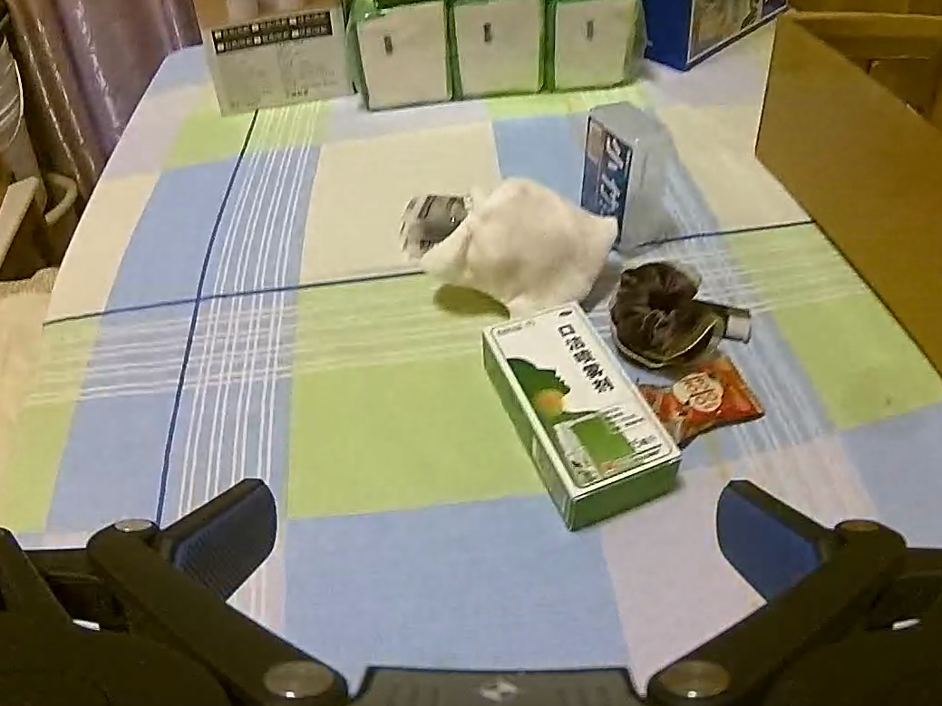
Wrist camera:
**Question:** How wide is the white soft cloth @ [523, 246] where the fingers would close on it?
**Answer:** approx. 0.086 meters

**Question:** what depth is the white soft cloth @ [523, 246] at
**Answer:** approx. 0.380 meters

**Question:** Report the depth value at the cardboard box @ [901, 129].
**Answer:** approx. 0.343 meters

